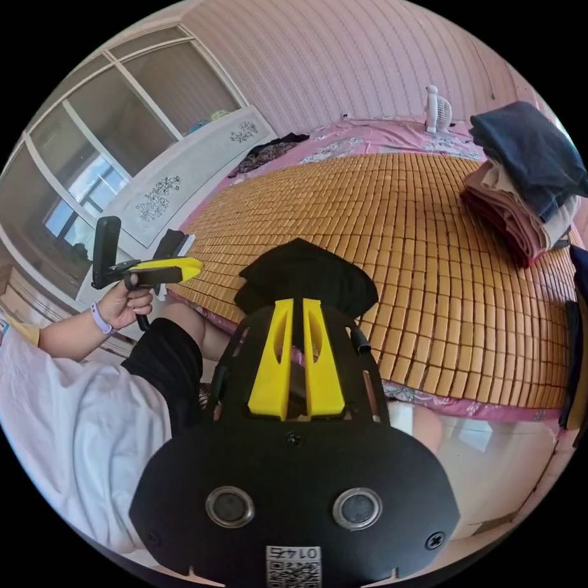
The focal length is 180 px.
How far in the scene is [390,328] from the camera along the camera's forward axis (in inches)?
8.39

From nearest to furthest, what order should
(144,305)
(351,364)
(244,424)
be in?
(244,424)
(351,364)
(144,305)

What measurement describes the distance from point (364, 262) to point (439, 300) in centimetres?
13.3

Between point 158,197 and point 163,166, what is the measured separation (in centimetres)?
21.9

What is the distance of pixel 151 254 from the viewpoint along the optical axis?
0.844 meters

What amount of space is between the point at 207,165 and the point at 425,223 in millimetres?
1351

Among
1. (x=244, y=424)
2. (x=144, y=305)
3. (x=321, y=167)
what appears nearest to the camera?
(x=244, y=424)

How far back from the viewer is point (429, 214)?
275mm

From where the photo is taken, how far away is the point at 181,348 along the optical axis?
1.166ft

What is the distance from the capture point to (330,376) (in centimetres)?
6.7

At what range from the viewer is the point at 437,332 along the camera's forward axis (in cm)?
18.1

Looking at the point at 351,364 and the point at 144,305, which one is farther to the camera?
the point at 144,305

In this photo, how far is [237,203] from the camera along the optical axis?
0.703m

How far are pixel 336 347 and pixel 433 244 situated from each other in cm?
29.4

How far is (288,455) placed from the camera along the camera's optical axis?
0.038 meters

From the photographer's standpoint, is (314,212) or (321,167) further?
(321,167)

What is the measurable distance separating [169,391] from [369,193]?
61.0 cm

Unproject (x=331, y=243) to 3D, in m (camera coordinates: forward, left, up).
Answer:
(0.337, -0.073, 0.098)

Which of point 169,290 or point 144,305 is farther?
point 169,290

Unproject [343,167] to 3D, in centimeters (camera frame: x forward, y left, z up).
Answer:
(51.2, -16.8, 43.5)

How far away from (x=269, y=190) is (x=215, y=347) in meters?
0.607

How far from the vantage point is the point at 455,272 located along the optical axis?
8.00 inches

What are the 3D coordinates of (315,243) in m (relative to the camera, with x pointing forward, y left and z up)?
(0.356, -0.044, 0.104)
